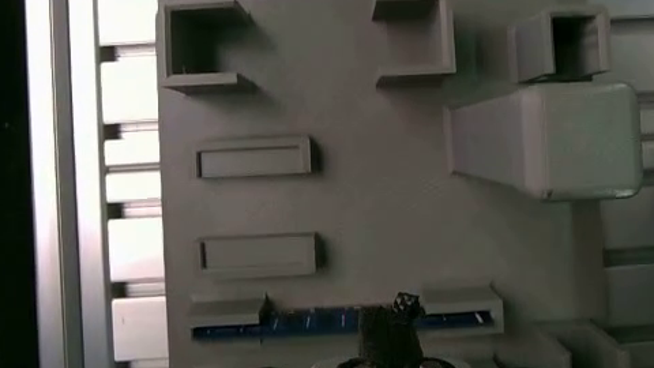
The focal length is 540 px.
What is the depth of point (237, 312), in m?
0.243
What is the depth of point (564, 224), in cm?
26.9
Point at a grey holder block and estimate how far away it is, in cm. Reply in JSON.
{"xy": [570, 44], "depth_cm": 25.5}
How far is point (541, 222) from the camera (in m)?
0.269
